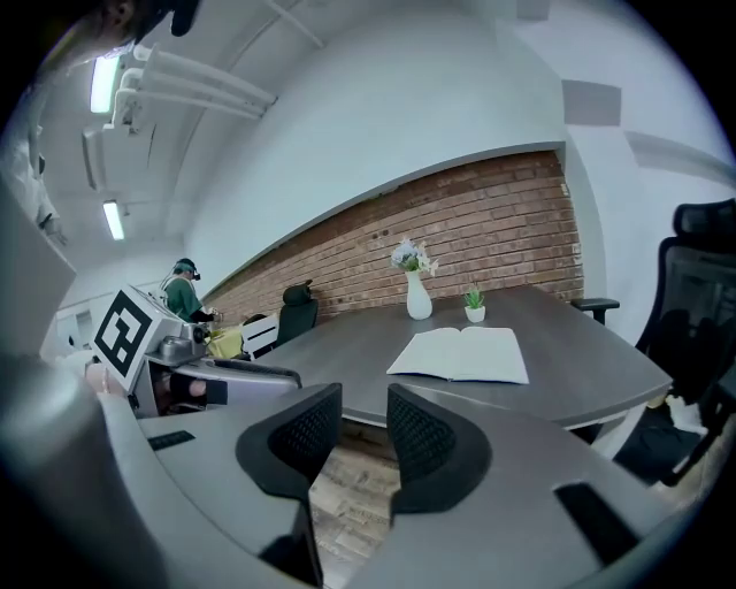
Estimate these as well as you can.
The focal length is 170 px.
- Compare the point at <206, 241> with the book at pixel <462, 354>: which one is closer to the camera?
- The book at pixel <462, 354> is closer to the camera.
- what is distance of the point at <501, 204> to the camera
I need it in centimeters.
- About 68.7 cm.
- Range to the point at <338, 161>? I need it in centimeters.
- Estimated at 88.9 cm.
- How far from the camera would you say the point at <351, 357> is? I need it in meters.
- Roughly 0.539 m from the viewpoint.
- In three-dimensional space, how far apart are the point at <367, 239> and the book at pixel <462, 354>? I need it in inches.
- It's about 35.7 in.
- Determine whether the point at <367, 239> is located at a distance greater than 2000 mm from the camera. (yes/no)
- no
